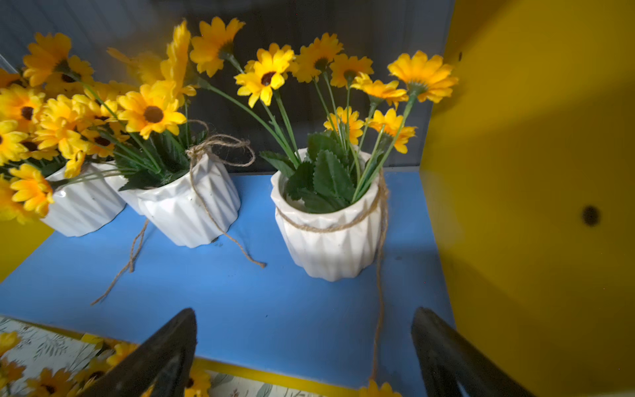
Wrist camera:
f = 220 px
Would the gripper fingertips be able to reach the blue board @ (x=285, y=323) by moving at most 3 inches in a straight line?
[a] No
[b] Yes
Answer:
[a] No
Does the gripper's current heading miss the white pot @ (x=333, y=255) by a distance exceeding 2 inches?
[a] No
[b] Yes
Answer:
[a] No
